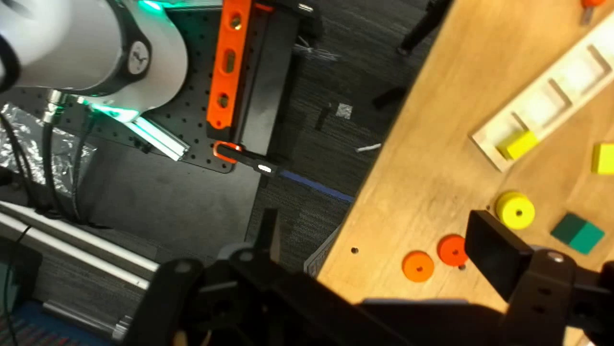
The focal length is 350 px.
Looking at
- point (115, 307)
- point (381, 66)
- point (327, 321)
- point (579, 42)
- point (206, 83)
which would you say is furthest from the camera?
point (115, 307)

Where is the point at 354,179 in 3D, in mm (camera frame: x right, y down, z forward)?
(177, 16, 1342)

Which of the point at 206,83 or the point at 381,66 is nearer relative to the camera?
the point at 206,83

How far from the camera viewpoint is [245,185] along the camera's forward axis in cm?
54.9

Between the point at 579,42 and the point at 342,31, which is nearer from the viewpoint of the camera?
the point at 579,42

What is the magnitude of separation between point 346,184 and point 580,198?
95.9 cm

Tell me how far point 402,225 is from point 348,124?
0.92 meters

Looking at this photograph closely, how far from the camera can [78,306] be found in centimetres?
141.9

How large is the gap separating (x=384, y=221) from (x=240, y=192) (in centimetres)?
24.0

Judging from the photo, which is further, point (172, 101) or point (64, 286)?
point (64, 286)

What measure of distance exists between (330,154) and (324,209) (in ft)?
0.70

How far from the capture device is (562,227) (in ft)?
1.33

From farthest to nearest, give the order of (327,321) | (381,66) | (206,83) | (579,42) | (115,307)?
(115,307), (381,66), (206,83), (579,42), (327,321)

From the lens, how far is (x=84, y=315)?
142.2cm

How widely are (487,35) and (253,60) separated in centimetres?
29.3

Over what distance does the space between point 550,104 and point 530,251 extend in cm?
33.9

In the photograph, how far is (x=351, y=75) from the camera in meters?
1.28

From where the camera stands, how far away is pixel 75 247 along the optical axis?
1.29m

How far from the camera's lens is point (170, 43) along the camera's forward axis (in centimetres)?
43.3

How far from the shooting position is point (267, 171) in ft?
1.63

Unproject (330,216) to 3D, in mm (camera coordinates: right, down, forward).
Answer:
(86, 161, 1379)

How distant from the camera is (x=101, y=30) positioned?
0.33 m

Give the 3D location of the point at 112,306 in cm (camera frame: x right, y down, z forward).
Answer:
(-77.9, 52.2, 140.5)
